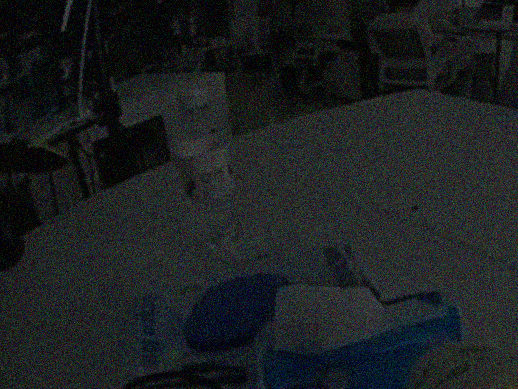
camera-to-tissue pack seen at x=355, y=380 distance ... 0.22m
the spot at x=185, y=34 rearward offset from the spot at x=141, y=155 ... 3.59m
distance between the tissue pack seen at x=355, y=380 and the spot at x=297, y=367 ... 0.04m
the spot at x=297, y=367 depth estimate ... 0.23m
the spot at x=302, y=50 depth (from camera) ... 4.95m
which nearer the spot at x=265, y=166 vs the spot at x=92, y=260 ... the spot at x=92, y=260
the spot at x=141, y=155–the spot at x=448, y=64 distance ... 2.40m
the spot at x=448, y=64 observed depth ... 2.95m
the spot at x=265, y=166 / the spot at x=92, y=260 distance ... 0.32m
